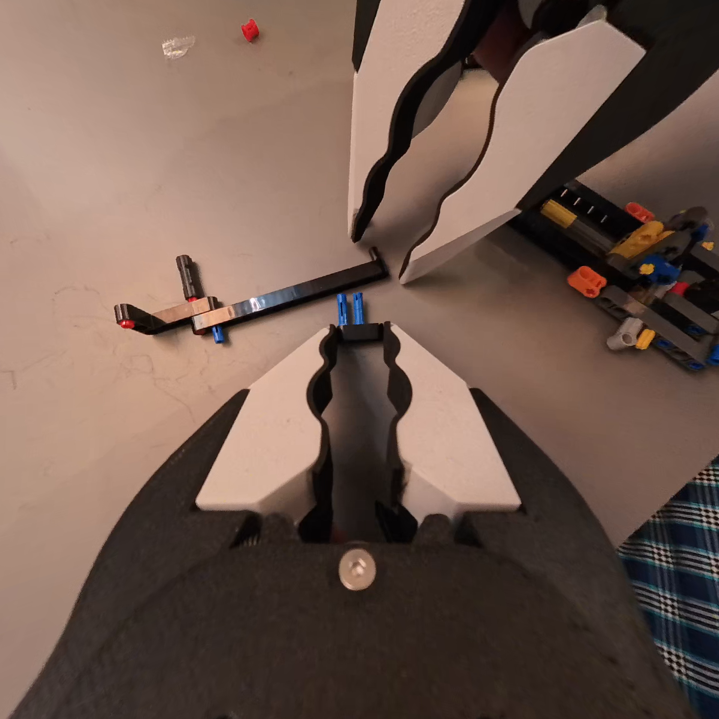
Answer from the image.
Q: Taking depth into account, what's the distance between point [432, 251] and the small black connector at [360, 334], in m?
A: 0.05 meters
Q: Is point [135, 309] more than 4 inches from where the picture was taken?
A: yep
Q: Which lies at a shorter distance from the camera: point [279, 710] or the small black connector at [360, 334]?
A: point [279, 710]
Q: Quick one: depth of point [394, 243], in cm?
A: 16 centimeters
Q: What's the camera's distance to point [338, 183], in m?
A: 0.17 meters
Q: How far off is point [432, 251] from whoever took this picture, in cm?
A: 13 centimeters
